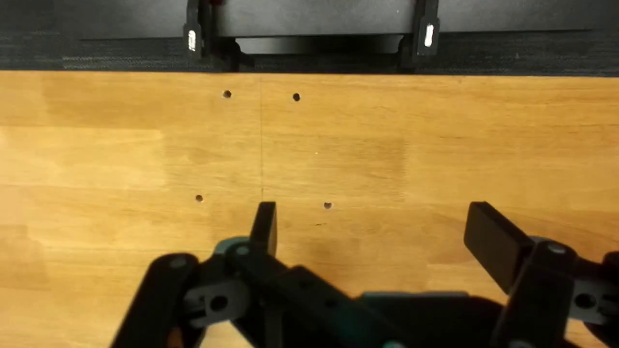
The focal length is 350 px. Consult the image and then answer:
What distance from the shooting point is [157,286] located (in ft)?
0.313

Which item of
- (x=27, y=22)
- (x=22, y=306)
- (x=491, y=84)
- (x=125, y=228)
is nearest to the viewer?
(x=491, y=84)

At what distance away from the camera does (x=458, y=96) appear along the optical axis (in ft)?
1.254

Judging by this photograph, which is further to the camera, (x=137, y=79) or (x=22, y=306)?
(x=22, y=306)

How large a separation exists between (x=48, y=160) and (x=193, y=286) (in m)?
0.465

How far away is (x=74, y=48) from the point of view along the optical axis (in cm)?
128.1

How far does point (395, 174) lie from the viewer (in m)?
0.405

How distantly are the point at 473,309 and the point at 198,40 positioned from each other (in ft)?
1.218

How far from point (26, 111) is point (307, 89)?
35.4 cm

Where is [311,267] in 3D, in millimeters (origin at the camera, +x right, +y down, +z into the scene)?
(1, 114, 442)

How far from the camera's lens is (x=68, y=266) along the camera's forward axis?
48.2 cm

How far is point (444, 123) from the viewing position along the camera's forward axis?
39.0 cm

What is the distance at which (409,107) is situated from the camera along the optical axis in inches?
15.38

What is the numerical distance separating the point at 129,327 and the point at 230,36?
395 millimetres

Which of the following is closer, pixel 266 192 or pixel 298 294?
pixel 298 294

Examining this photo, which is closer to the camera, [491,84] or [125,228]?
[491,84]

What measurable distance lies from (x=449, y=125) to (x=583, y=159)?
0.474 feet

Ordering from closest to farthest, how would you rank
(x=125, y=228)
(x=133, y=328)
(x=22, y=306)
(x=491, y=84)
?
(x=133, y=328), (x=491, y=84), (x=125, y=228), (x=22, y=306)

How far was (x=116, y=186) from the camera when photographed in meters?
0.449

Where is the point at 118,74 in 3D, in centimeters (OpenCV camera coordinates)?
(-22.7, -12.1, 42.0)

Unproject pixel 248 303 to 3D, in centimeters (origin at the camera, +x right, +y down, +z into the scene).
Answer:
(-2.0, 4.1, 11.5)

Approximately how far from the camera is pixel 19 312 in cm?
50.8

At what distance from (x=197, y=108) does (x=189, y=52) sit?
6.4cm
